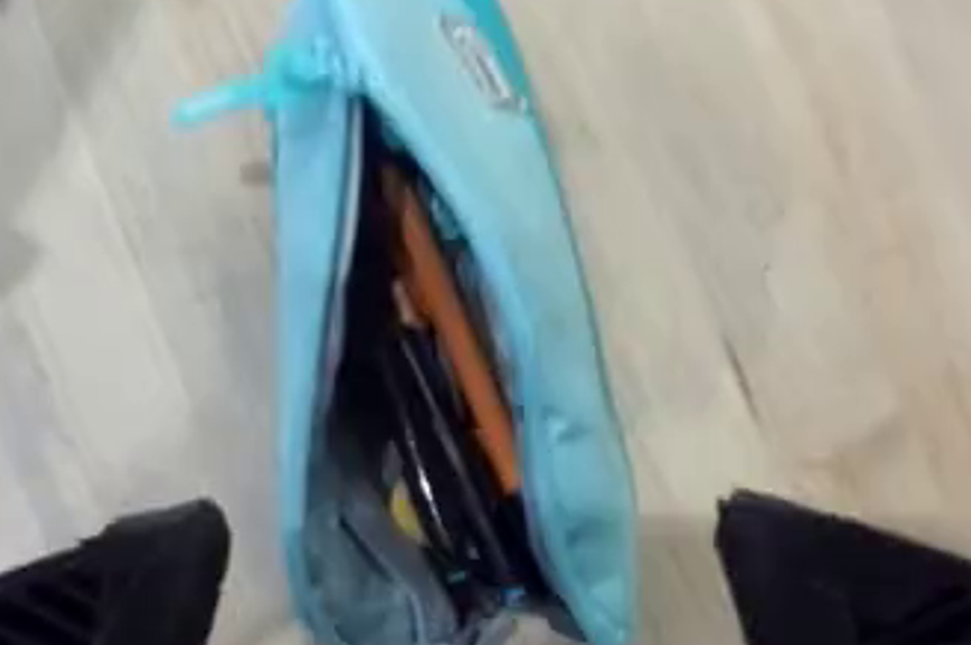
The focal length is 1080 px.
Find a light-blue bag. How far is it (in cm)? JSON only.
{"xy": [398, 63], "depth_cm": 29.3}
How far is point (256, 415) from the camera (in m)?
0.38
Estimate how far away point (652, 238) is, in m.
0.37
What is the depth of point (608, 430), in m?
0.34
